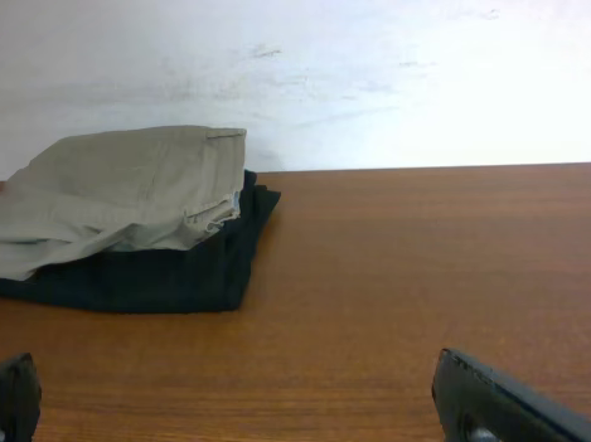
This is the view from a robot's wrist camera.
Compared with panning left, does panning the camera right carry more or less chance of the khaki garment at (x=125, y=189) blocking the middle of the view?
less
Is a small leftward camera yaw a good way to centre the khaki garment at (x=125, y=189)?
yes
